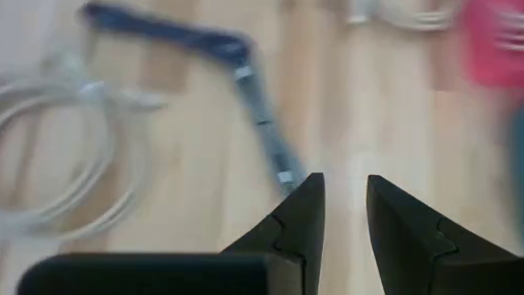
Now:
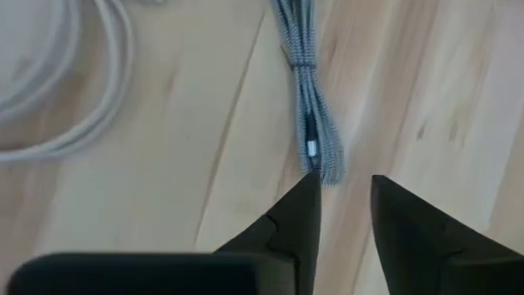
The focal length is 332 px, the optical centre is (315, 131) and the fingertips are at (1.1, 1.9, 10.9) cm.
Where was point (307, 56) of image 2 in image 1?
[266, 116]
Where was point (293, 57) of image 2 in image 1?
[257, 119]
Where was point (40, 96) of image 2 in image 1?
[89, 189]
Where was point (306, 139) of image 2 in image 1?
[281, 170]
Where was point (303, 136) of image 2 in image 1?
[277, 169]
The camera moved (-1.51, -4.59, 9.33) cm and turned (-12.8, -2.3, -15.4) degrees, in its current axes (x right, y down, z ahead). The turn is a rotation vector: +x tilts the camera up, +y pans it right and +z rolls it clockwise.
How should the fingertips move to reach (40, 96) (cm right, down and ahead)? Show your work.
Match in image 1: (89, 189)
Lens distortion: small
With the camera's turn undone = (89, 189) rotated by (12.8, 2.3, 15.4) degrees = (109, 56)
Parallax in x = 109 - 40 = 69 px
Pixels from centre = 109 - 315 = -206 px
Depth = (focal length * move right - pixels from centre * move ahead) / parallax = (332 * (-1.51) - (-206) * 9.33) / 69 = (-501.32 - (-1921.98)) / 69 = 1420.66 / 69 = 20.6 cm
Right of the camera ~ -17.3 cm
Down from the camera ~ -2.2 cm
From the fingertips = (right, down, depth) - fingertips = (-17.3, -2.2, 20.6) - (1.1, 1.9, 10.9) = (-18.4, -4.1, 9.7) cm
Between the fingers? no
